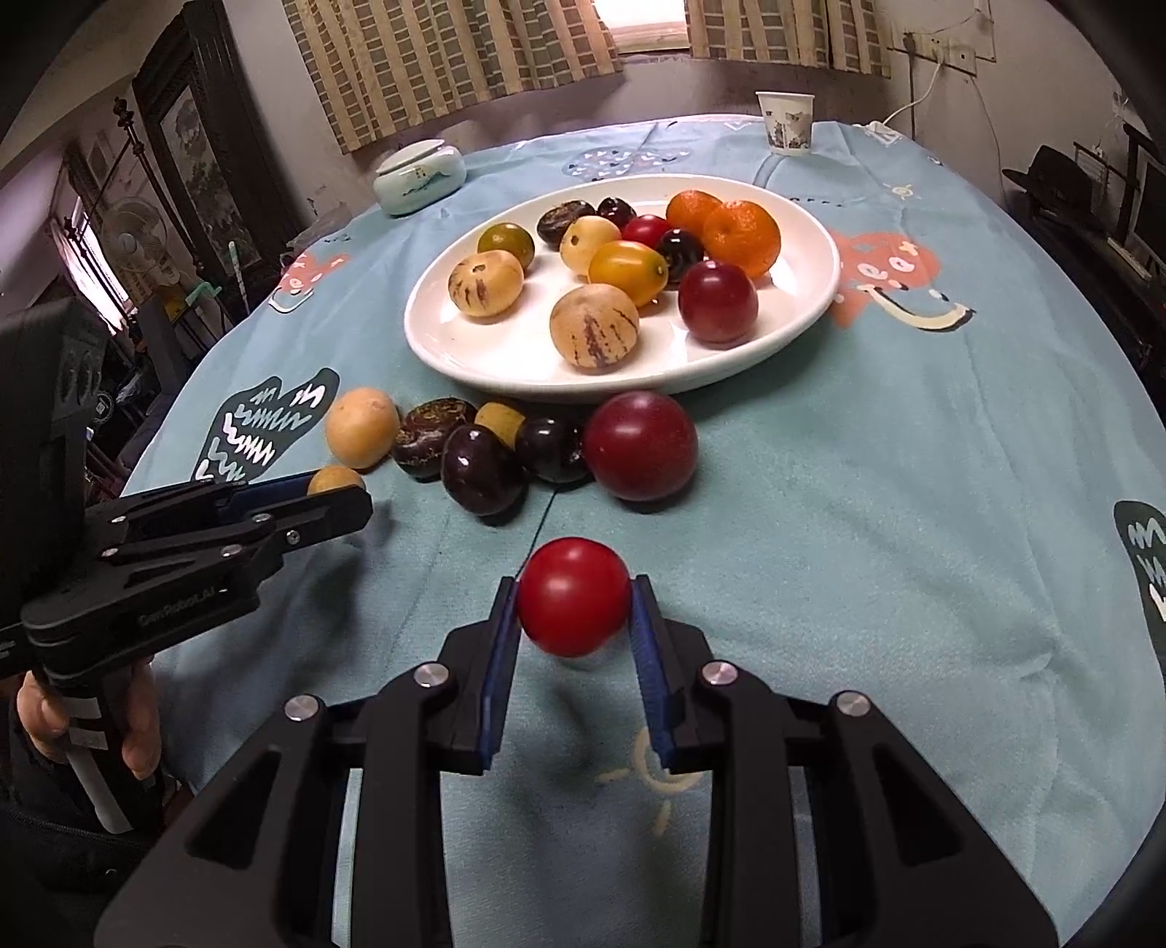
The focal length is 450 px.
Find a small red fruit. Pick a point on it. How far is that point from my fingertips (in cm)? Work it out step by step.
Where the fingertips would meet: pixel (580, 600), depth ≈ 12.9 cm
Small red fruit: pixel (573, 596), depth ≈ 10.5 cm
Ahead = object depth − fingertip depth = 10.5 − 12.9 = -2.4 cm
Right of the fingertips ≈ -0.2 cm
Down from the fingertips ≈ -0.8 cm
Total distance = √(ahead² + right² + down²) = √((-2.4)² + (-0.2)² + (-0.8)²) = 2.5 cm
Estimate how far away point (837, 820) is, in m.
0.045
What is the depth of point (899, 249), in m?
0.227
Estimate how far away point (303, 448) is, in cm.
24.0
